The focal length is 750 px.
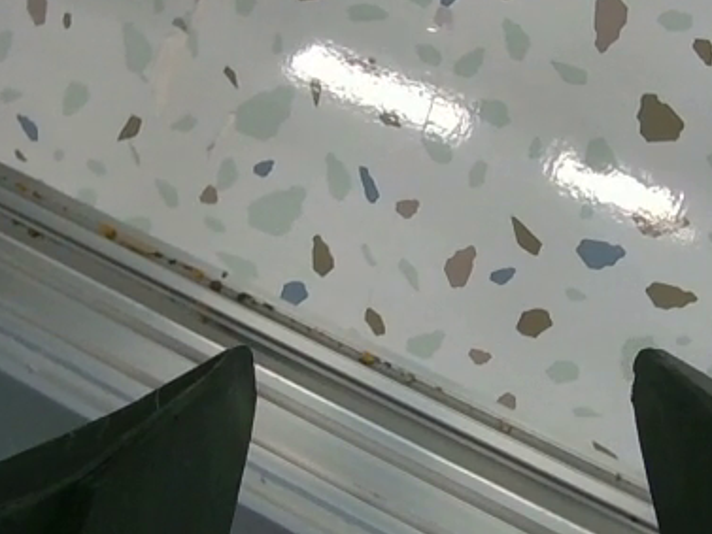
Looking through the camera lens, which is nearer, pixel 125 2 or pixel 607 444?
pixel 607 444

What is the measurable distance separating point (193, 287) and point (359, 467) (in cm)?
12.4

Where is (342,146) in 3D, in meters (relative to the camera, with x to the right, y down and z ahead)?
(-0.005, -0.052, 0.326)

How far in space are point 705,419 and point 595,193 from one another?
19.4 centimetres

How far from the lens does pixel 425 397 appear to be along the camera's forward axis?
0.348m

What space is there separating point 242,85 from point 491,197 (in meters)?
0.123

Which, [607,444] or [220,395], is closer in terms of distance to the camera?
[220,395]

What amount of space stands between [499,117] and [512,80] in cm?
1.6

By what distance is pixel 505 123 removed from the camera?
11.47 inches

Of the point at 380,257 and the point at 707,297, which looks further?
the point at 380,257

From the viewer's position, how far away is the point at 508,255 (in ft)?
1.009

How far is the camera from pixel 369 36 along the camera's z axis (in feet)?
1.002

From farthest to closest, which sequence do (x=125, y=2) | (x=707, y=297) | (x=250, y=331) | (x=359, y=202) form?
(x=250, y=331)
(x=125, y=2)
(x=359, y=202)
(x=707, y=297)

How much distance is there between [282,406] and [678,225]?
0.216m

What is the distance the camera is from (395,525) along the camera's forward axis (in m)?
0.376

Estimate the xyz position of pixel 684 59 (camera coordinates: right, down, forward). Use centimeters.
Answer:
(11.7, -7.5, 25.4)

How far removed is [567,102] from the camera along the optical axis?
27.8cm

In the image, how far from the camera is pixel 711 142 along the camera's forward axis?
25.8 centimetres

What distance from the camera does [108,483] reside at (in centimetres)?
8.8

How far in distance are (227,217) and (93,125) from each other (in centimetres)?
8.4

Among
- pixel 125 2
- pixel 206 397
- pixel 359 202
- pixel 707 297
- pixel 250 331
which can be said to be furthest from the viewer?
pixel 250 331

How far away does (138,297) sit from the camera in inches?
16.06

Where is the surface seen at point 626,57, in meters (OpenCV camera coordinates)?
(0.099, -0.077, 0.263)
